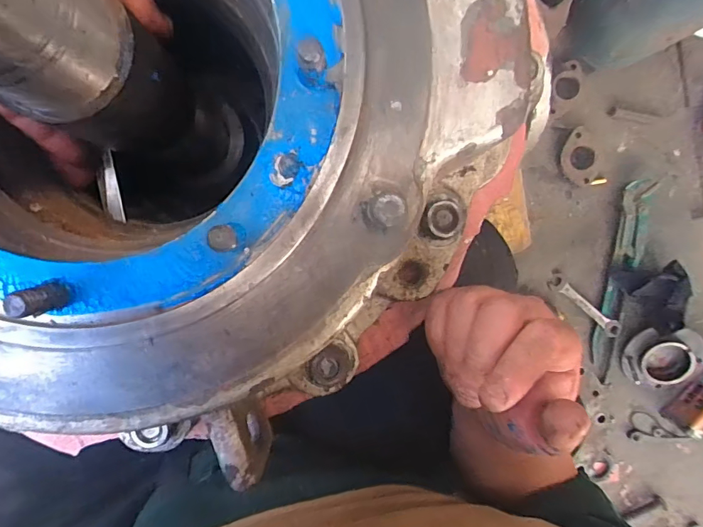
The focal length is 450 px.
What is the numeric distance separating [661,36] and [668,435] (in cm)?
81.1

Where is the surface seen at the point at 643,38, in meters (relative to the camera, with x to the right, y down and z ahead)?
(0.467, -0.361, 0.723)

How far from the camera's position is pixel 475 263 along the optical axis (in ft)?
1.36

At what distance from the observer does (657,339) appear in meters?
0.89

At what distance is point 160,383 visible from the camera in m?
0.22

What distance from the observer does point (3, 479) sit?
1.472ft

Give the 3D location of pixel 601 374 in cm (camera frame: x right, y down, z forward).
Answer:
(54.0, 24.0, 97.6)

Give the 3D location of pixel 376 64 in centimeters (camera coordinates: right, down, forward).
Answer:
(1.2, -9.6, 21.7)

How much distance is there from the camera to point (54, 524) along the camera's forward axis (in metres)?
0.45

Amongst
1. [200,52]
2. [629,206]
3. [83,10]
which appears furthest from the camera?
[629,206]

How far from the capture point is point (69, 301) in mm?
214

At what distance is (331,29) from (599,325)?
3.022 ft

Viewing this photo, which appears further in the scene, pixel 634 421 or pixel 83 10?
pixel 634 421

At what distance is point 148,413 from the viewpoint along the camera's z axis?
225 millimetres

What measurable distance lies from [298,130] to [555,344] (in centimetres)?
17.2

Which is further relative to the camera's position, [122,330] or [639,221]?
[639,221]

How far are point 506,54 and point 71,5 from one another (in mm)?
186

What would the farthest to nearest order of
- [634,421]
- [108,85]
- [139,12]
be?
1. [634,421]
2. [139,12]
3. [108,85]

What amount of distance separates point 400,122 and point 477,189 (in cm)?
10.6

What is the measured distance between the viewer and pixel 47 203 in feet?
0.96

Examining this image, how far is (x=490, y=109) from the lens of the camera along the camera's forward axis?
0.731ft

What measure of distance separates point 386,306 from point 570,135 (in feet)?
2.38

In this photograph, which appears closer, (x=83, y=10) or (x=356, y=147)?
(x=83, y=10)
